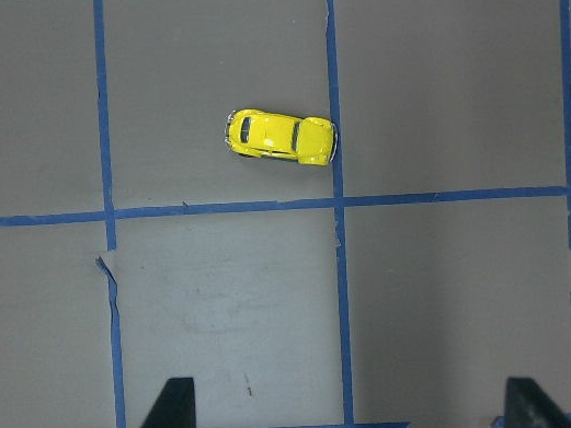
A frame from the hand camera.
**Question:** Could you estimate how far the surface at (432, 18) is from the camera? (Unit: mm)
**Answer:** 514 millimeters.

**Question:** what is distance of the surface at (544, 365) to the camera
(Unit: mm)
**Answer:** 521 millimeters.

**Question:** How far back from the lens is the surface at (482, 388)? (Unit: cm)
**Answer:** 52.6 centimeters.

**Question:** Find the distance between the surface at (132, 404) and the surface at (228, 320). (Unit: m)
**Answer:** 0.137 meters.

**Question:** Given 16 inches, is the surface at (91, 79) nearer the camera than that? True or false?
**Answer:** False.

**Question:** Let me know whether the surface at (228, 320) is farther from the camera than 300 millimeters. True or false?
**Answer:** True.

